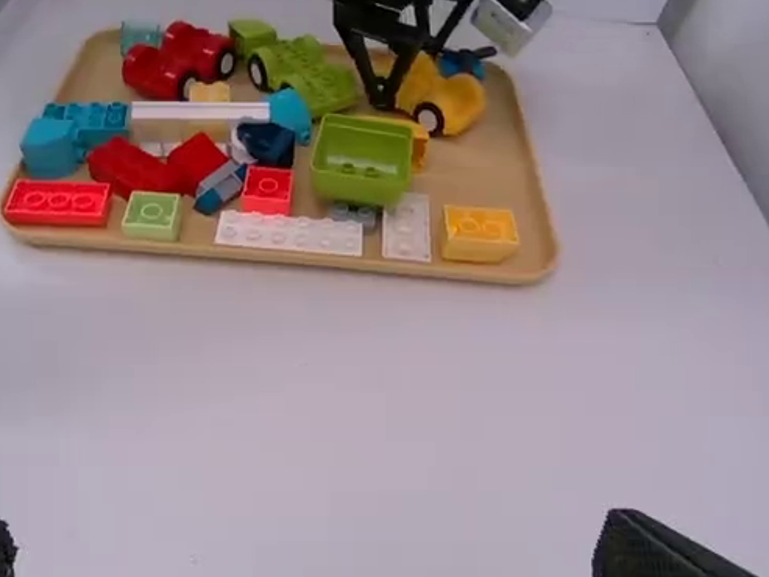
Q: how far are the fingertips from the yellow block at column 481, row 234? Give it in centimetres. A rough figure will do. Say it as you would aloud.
Thirty-four centimetres
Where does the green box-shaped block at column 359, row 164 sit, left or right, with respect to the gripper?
Right
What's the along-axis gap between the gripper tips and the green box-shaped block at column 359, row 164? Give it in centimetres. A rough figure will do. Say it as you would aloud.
Thirty-seven centimetres
